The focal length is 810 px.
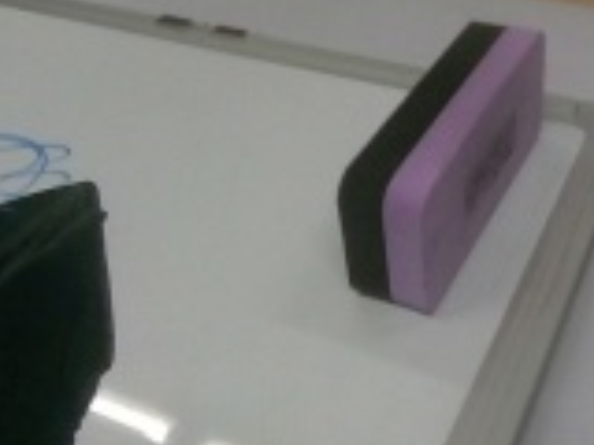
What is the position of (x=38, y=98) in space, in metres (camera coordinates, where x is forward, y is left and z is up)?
(0.384, 0.115, 0.057)

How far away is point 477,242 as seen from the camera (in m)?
0.276

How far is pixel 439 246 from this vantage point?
0.804ft

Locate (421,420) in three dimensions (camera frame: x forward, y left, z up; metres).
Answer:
(0.231, -0.036, -0.056)

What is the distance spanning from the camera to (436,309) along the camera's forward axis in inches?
10.22

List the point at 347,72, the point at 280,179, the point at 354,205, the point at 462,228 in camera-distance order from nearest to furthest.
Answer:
the point at 354,205, the point at 462,228, the point at 280,179, the point at 347,72

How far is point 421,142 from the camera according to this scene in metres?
0.242

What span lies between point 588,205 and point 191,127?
168 millimetres

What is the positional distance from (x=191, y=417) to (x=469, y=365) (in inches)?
3.27

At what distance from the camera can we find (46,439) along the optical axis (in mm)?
79

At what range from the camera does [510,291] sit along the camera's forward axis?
261mm

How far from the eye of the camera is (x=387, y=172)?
234mm

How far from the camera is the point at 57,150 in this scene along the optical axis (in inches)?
13.84

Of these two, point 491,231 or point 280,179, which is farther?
point 280,179

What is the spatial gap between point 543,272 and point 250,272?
100 millimetres

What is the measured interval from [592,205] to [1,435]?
0.247 m

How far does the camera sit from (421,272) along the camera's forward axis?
241mm

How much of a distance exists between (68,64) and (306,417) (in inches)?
9.40

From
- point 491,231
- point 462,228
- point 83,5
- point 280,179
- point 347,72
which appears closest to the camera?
point 462,228

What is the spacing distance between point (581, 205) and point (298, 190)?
0.106 meters

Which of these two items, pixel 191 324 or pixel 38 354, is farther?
pixel 191 324

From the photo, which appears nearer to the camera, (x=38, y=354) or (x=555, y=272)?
(x=38, y=354)

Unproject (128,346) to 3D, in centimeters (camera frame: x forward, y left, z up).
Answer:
(26.9, 5.2, -3.9)
